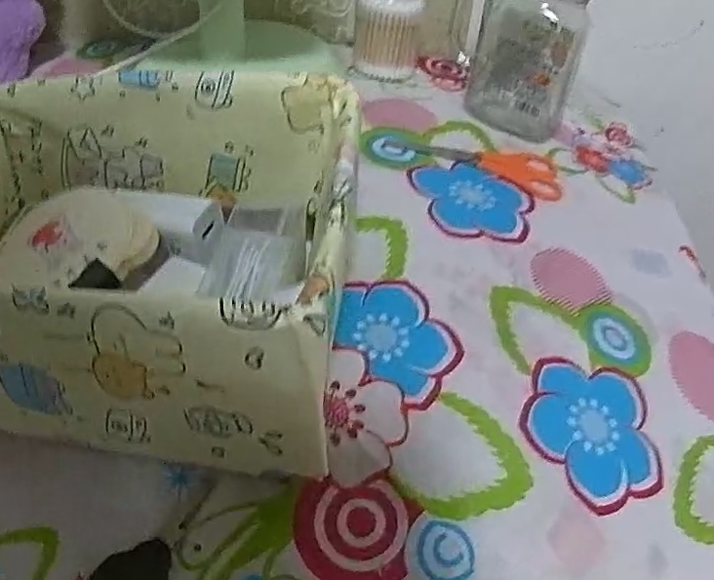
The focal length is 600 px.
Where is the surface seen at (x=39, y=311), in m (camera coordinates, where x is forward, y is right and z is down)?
(0.163, -0.094, 0.003)

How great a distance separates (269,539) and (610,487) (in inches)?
6.28

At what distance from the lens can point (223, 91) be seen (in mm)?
272

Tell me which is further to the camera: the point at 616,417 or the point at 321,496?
the point at 616,417

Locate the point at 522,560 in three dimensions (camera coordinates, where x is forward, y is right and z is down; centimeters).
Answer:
(22.4, 7.2, 10.6)

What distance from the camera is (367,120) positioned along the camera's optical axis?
1.466ft

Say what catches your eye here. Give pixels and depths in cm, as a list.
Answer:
- cotton-swab tub (386, 33): 47.4 cm
- pale green fabric box (99, 319): 16.4 cm

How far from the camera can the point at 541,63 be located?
1.347 feet

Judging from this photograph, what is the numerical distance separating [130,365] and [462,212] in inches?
10.04

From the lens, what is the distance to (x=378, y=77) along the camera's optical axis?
0.505 m

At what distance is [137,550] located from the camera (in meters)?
0.201

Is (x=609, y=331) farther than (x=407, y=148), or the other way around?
(x=407, y=148)

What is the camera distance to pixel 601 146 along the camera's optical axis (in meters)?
0.483

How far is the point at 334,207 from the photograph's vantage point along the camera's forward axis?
0.657 feet

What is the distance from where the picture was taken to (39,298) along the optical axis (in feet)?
0.531

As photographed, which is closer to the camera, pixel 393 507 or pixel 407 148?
pixel 393 507

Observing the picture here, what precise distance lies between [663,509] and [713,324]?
158 mm

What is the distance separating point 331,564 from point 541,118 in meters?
0.367
